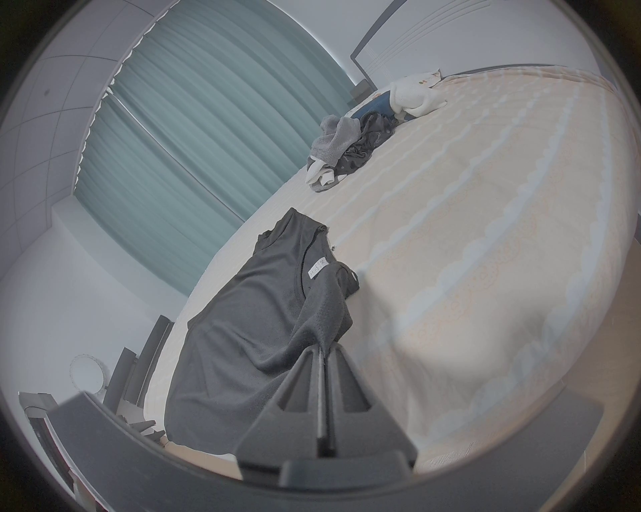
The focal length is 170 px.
point x=378, y=305 distance to camera: 13.9 cm
sensor-to-point x=422, y=185 distance: 19.5 cm
foreground pick, point x=191, y=200 vs point x=375, y=359: point x=375, y=359
more distant: point x=194, y=154 or point x=228, y=390: point x=194, y=154
